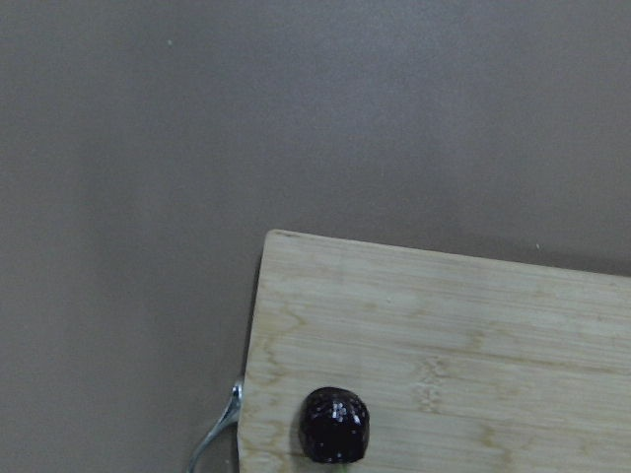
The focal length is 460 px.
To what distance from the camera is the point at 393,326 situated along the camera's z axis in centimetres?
18.1

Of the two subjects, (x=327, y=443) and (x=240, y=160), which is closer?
(x=327, y=443)

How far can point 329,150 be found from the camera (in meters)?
0.20

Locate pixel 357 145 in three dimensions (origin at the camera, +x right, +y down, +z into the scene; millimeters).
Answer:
(18, -40, 203)

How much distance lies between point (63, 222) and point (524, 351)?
199 mm

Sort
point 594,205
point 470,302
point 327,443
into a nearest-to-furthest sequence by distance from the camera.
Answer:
point 327,443, point 470,302, point 594,205

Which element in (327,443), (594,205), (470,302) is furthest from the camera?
(594,205)

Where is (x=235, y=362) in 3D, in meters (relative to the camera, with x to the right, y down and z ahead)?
(-0.035, 0.054, 0.194)

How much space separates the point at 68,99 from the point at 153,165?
47 mm

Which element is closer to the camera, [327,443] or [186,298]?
[327,443]

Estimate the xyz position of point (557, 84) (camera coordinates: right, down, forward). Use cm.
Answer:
(11.1, -6.9, 20.9)

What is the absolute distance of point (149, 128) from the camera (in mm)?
199

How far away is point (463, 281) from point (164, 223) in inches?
5.04

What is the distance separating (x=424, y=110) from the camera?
0.20 metres

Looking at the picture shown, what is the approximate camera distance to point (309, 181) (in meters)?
0.20

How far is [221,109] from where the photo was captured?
0.658ft

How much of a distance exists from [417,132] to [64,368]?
0.600 ft

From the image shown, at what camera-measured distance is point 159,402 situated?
19.2 cm

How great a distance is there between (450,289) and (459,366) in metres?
0.03

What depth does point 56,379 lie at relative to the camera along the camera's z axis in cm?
19.1

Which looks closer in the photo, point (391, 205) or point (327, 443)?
point (327, 443)

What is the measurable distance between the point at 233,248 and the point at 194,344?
0.144ft

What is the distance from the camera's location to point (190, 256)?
0.644 ft
